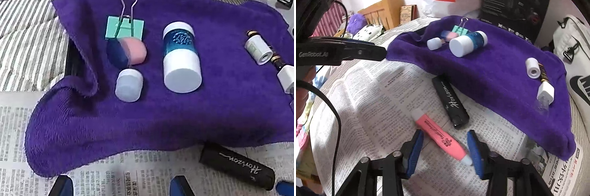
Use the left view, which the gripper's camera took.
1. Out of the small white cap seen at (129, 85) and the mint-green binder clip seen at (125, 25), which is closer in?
the small white cap
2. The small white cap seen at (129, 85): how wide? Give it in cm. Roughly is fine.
~2 cm
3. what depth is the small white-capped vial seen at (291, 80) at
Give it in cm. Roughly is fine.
~24 cm
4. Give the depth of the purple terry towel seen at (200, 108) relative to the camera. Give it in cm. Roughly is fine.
~22 cm
